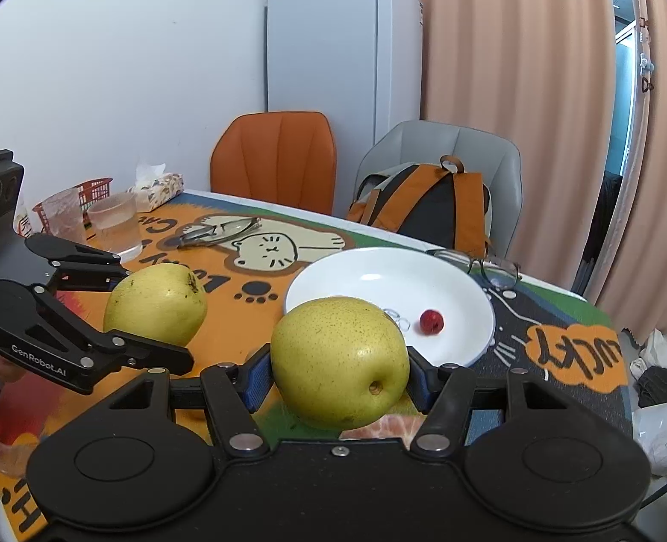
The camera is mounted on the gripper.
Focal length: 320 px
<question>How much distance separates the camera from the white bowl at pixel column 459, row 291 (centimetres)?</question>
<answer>It's 33.1 cm away.</answer>
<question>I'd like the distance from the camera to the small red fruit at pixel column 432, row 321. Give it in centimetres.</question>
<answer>The camera is 29.8 cm from the small red fruit at pixel column 432, row 321.</answer>
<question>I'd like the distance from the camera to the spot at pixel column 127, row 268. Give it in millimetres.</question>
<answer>426 mm.</answer>
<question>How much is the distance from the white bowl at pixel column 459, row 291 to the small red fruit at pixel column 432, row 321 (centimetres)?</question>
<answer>The distance is about 6.0 cm.</answer>
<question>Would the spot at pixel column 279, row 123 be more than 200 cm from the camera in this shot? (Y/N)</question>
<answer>N</answer>
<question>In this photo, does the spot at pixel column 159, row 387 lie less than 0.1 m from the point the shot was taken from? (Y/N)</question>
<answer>Y</answer>
